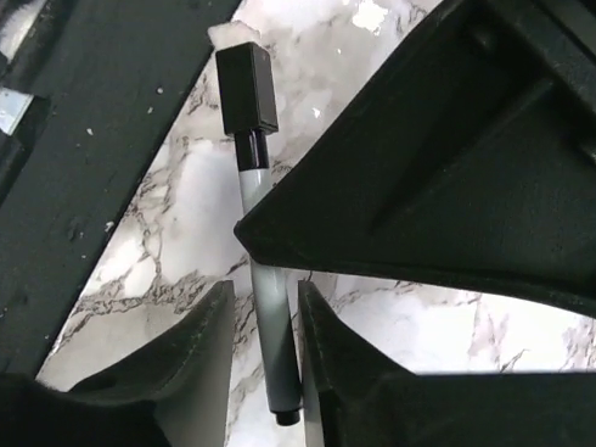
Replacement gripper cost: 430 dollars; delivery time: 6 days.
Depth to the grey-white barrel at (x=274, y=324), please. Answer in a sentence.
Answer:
Seen from the camera, the grey-white barrel at (x=274, y=324) lies at a depth of 13.0 cm.
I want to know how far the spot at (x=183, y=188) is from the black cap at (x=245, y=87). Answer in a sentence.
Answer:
The Euclidean distance from the spot at (x=183, y=188) to the black cap at (x=245, y=87) measures 7.6 cm.
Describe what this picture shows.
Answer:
A marker with a pale barrel and a black cap lies on a marbled surface, partly covered by a black pointed object, with gripper fingers at the bottom and a dark strip on the left.
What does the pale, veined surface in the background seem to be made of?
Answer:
Marble or marble-look material
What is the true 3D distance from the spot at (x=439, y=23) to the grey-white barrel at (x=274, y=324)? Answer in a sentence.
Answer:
The spot at (x=439, y=23) and the grey-white barrel at (x=274, y=324) sit about 8.3 cm from each other.
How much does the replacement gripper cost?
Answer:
430 dollars
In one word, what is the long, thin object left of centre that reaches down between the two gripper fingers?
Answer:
Marker
